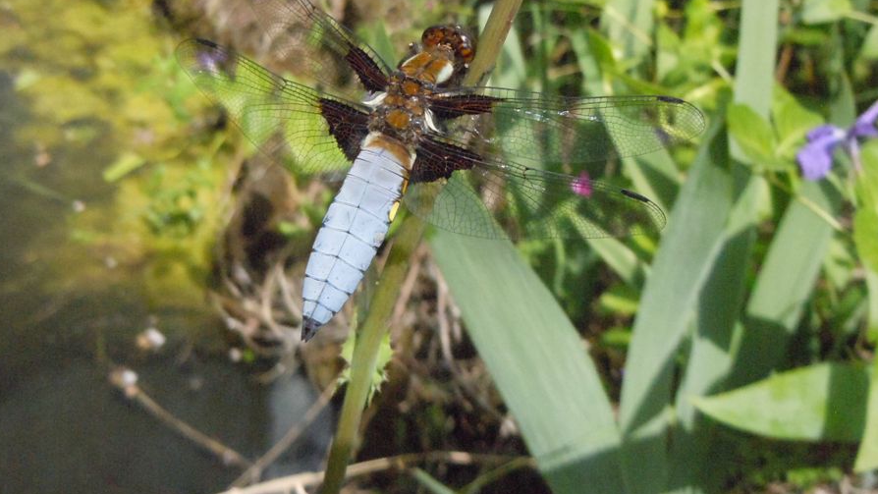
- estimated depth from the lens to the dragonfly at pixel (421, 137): 148 millimeters
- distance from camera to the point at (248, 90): 161 millimeters
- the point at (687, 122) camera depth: 152 millimeters
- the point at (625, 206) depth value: 151 millimeters
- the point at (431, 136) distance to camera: 148 millimeters
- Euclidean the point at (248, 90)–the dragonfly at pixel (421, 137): 29 millimeters
